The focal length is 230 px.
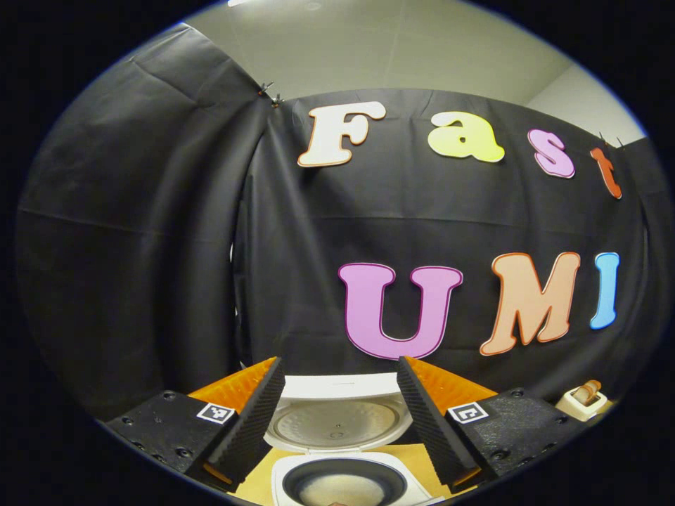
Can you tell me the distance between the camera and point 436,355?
0.469 meters

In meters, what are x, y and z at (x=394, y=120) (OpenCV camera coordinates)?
(0.179, -0.484, 0.589)

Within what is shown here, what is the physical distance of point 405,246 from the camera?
534mm

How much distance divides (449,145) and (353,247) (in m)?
0.439

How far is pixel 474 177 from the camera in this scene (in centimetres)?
48.7

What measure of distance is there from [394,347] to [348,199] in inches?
18.05

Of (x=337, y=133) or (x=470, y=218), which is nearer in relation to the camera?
(x=470, y=218)

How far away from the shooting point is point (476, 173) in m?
0.486

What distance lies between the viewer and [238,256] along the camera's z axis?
0.590m

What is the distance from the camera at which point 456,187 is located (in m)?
0.502

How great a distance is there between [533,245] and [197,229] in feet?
2.779

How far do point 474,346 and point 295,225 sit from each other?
611 mm

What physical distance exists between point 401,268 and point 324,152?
1.534 feet

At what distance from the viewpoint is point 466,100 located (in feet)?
1.689

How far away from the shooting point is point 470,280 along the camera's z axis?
1.518ft

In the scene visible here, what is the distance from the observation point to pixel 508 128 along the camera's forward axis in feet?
1.495

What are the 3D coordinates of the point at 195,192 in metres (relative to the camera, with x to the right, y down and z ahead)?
(-0.350, -0.168, 0.457)

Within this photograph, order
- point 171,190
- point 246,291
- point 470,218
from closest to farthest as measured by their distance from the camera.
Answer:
point 171,190, point 470,218, point 246,291

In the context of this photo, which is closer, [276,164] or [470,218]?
[470,218]

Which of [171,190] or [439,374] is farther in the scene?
[171,190]

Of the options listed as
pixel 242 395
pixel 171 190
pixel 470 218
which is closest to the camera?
pixel 242 395

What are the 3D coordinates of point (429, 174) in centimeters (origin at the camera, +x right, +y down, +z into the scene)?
(24.4, -23.9, 53.2)

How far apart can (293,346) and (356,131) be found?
2.523 ft
